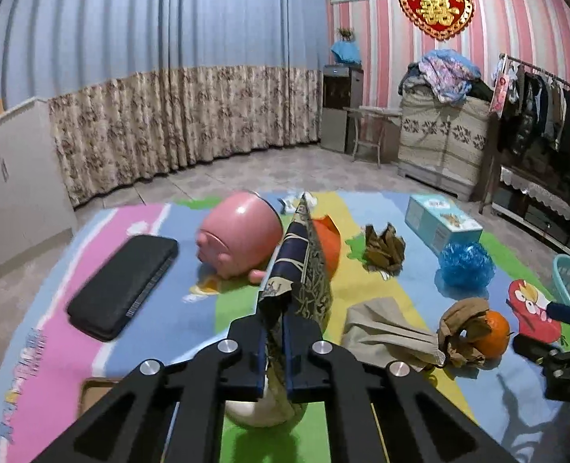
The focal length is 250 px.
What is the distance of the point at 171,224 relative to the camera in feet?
1.125

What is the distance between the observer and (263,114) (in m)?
2.435

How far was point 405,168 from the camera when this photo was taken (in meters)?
2.039

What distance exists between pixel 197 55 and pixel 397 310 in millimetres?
2375

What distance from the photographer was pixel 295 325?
0.301 ft

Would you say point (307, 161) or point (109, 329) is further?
point (307, 161)

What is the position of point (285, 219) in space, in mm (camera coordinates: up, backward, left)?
(17, -351, -1)

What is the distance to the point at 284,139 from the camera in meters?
2.721

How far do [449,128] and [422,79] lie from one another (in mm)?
458

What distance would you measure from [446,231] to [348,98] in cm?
261.5

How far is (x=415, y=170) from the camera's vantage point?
1.961 meters

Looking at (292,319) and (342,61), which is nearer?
(292,319)

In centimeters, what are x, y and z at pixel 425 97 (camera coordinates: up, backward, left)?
(110.2, -159.6, -116.3)

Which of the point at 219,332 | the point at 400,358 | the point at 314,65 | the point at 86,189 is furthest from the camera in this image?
the point at 314,65

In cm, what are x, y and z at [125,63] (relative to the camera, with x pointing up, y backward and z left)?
(134.2, -132.5, 123.0)

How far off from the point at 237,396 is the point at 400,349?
13.9 centimetres

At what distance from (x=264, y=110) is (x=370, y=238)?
8.243ft

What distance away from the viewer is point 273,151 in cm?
267.7

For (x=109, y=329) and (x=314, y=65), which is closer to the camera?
(x=109, y=329)

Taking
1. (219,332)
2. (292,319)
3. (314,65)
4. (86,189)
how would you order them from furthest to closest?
1. (314,65)
2. (86,189)
3. (219,332)
4. (292,319)

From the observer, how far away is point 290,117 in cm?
262.3

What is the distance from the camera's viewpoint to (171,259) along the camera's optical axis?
0.268 meters

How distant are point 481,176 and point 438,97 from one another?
778 millimetres
